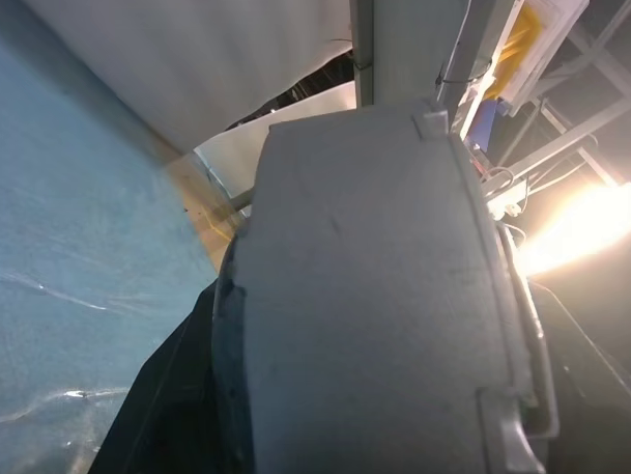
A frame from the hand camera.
The depth of point (203,189) is 911 millimeters.
The direct distance between point (204,304) and point (305,146) works out to 37 millimeters.
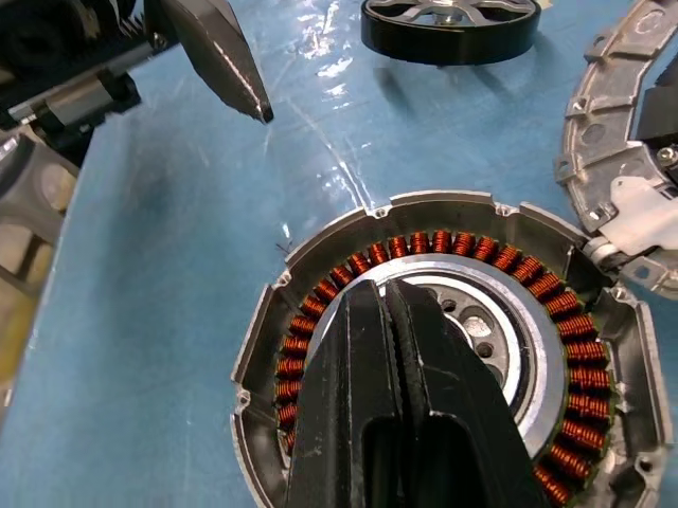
The depth of point (448,135) is 184 millimeters.
The direct distance between point (568,70) and point (290,318) works out to 169 millimeters.
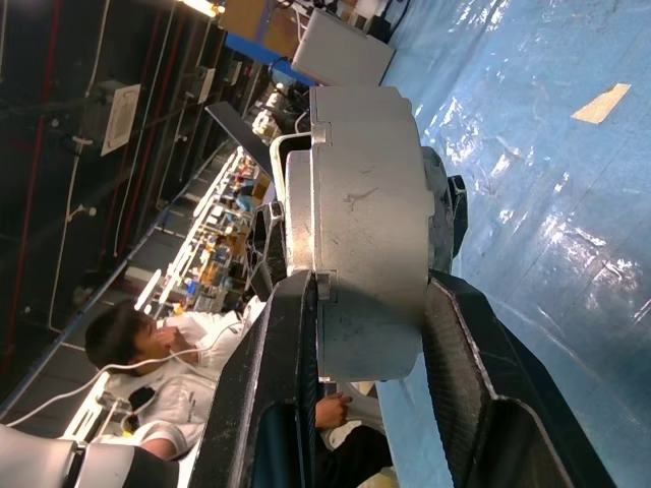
The depth of point (494,61) is 371 millimeters.
The direct distance between point (494,61) and point (583,94) works out to 148 millimeters.
